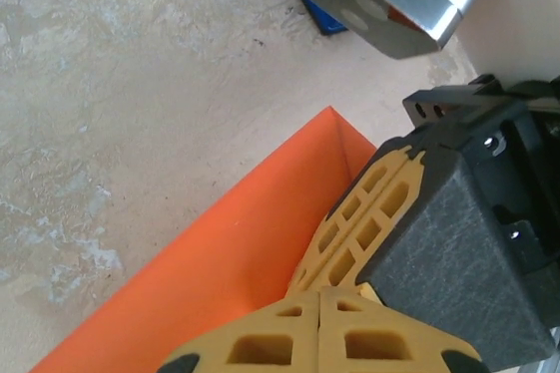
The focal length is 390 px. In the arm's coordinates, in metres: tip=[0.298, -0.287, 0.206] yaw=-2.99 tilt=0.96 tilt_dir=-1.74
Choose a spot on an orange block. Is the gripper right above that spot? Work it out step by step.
Orange block: at (232, 263)
Spot straight below the gripper: (199, 327)
Error right in the picture ≈ -0.014 m, after correcting for the viewing angle (in raw pixels, the point is right of the landing spot)
Error up in the picture ≈ 0.014 m
Picture right, in the arm's axes = (cos(yaw), sin(yaw)) = (cos(-2.99), sin(-2.99)) = (-0.989, -0.151)
Picture up, in the arm's axes = (-sin(yaw), cos(yaw)) = (0.151, -0.989)
Move = error right · picture right + error up · picture up = -0.014 · (-0.989, -0.151) + 0.014 · (0.151, -0.989) = (0.016, -0.012) m
Target = tip + move = (0.298, -0.287) + (0.016, -0.012) = (0.314, -0.299) m
Length of the move = √(0.016² + (-0.012)²) = 0.02000 m
Lined up (within 0.02 m)? 0.02000 ≥ 0.02, so no
